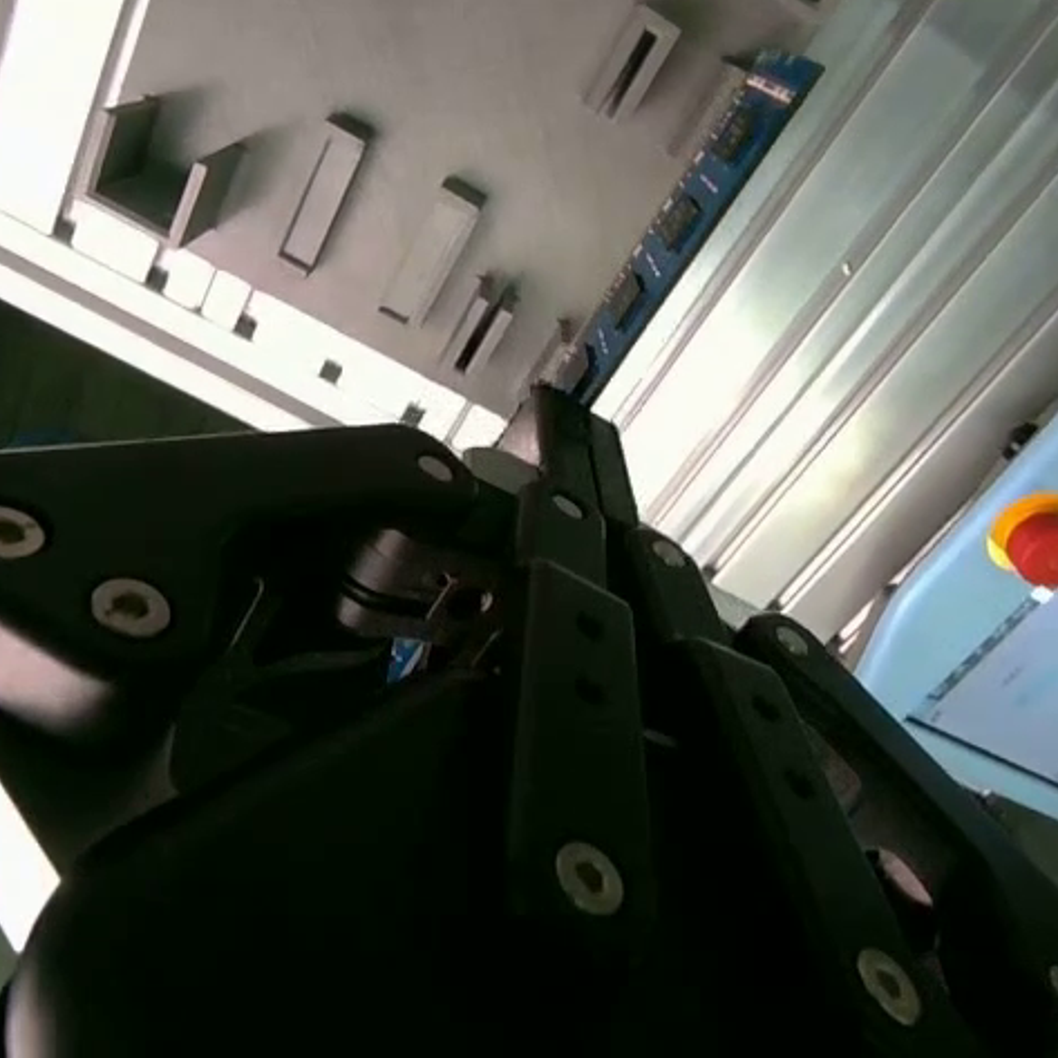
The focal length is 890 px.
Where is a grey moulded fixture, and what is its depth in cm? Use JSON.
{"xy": [168, 197], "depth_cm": 33.0}
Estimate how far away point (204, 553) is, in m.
0.083
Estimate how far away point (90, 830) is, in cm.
6.8
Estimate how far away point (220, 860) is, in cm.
6.1
